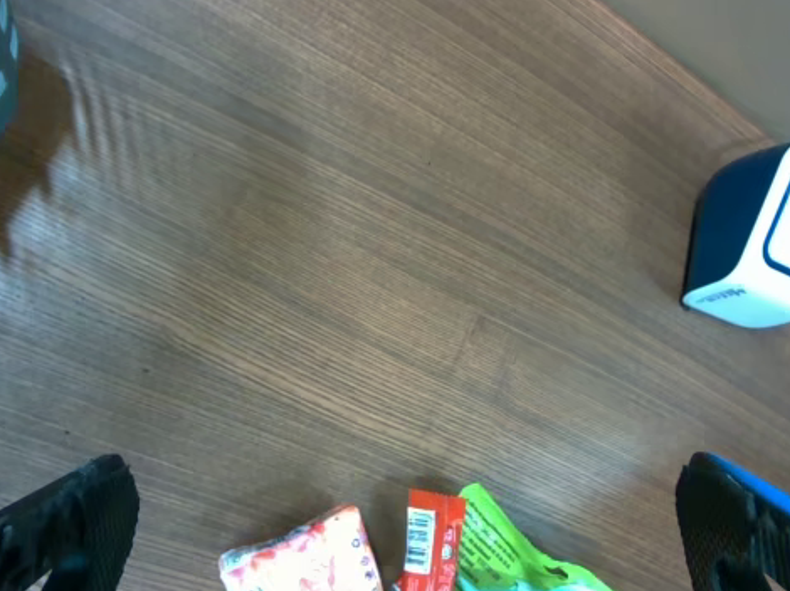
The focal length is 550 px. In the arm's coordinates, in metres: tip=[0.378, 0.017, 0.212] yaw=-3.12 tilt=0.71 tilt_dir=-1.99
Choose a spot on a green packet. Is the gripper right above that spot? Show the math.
Green packet: pixel (503, 566)
Where the gripper would land: (266, 414)
Error right in the picture ≈ 0.139 m
Error up in the picture ≈ -0.088 m
Picture right, in the arm's axes = (cos(yaw), sin(yaw)) = (cos(-3.12), sin(-3.12)) = (-1.000, -0.022)
Picture up, in the arm's axes = (-sin(yaw), cos(yaw)) = (0.022, -1.000)
Move = error right · picture right + error up · picture up = 0.139 · (-1.000, -0.022) + (-0.088) · (0.022, -1.000) = (-0.141, 0.085) m
Target = tip + move = (0.378, 0.017) + (-0.141, 0.085) = (0.237, 0.102) m
Length of the move = √((-0.141)² + 0.085²) = 0.165 m
Lined up (within 0.02 m)? 0.165 ≥ 0.02, so no
